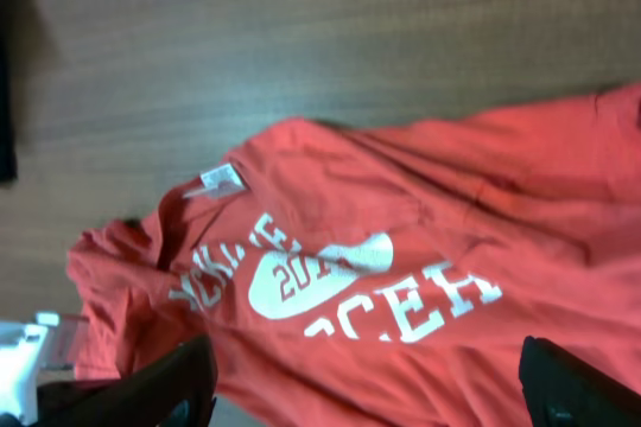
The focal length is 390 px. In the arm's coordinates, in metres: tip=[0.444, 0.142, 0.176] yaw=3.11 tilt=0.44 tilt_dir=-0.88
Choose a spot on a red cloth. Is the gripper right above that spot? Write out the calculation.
Red cloth: at (433, 239)
Where the gripper would land: (455, 238)
Offset right in the image: about -0.016 m
Offset up in the image: about -0.002 m
Image right, in the arm's axes = (cos(yaw), sin(yaw)) = (cos(3.11), sin(3.11)) = (-1.000, 0.032)
Image up, in the arm's axes = (-sin(yaw), cos(yaw)) = (-0.032, -1.000)
Move = offset right * image right + offset up * image up = -0.016 * (-1.000, 0.032) + (-0.002) * (-0.032, -1.000) = (0.016, 0.001) m
Target = tip + move = (0.444, 0.142) + (0.016, 0.001) = (0.460, 0.143) m
Distance to move = sqrt(0.016^2 + 0.001^2) = 0.016 m
Lined up (within 0.02 m)? 0.016 < 0.02, so yes
